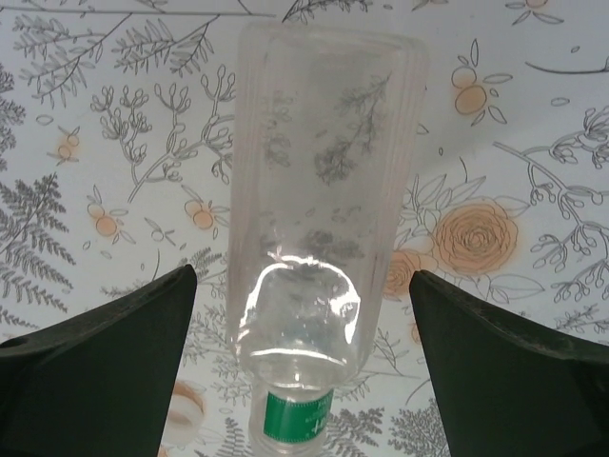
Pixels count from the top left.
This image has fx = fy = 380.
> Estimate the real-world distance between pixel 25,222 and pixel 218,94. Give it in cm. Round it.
It's about 14 cm.
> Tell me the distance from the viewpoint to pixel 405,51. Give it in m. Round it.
0.16 m, roughly.
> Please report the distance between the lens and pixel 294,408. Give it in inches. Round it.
The depth is 7 in.
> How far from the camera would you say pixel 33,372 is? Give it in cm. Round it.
About 6 cm.
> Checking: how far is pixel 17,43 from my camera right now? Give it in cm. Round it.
It's about 18 cm away.
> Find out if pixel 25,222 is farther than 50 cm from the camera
No
